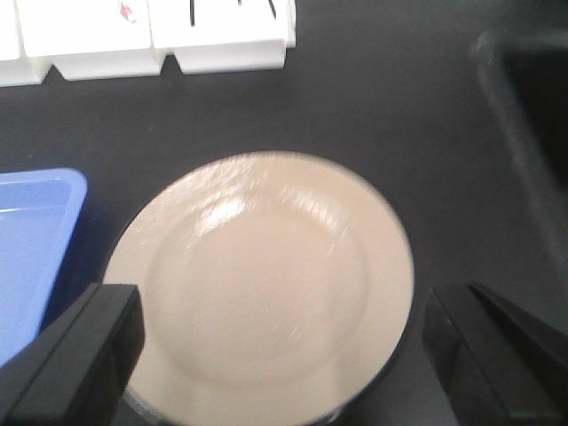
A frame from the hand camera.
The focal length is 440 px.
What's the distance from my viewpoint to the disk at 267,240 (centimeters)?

The camera is 36.2 cm from the disk at 267,240.

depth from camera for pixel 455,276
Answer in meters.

Maybe 0.350 m.

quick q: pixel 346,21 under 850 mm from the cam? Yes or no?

yes

